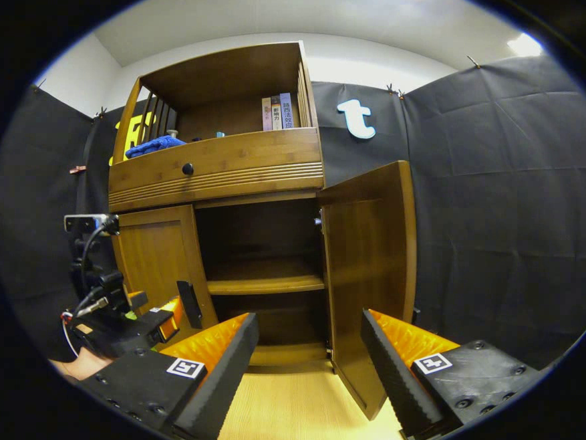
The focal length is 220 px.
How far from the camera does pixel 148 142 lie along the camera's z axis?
0.476m

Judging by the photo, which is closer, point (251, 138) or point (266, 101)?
point (251, 138)

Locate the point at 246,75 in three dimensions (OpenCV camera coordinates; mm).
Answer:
(-187, -624, 632)

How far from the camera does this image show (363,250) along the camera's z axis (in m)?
0.250

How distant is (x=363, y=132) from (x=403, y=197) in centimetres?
111.2

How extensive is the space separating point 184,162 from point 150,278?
34.2 cm

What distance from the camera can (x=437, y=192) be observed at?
37.56 inches

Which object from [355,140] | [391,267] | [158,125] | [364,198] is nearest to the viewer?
[391,267]

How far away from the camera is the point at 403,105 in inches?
44.15

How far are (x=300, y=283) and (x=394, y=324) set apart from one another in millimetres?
392

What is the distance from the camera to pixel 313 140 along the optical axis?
17.46 inches

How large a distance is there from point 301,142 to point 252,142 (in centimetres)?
10.8

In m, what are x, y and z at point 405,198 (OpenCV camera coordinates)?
(0.090, -0.019, 0.154)

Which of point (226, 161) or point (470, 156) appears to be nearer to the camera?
point (226, 161)

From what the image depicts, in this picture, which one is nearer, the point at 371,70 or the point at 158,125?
the point at 158,125

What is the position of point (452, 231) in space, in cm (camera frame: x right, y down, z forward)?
(80.3, 6.6, 85.9)

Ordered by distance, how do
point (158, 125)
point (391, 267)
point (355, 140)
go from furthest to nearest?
point (355, 140) → point (158, 125) → point (391, 267)

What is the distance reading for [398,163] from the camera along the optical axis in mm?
152

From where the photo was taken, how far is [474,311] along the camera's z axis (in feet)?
2.161

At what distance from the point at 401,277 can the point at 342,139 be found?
1077mm

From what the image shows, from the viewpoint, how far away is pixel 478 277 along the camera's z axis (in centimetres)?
68.6

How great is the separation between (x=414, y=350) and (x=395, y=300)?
4.17 inches

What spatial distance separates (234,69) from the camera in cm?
57.6
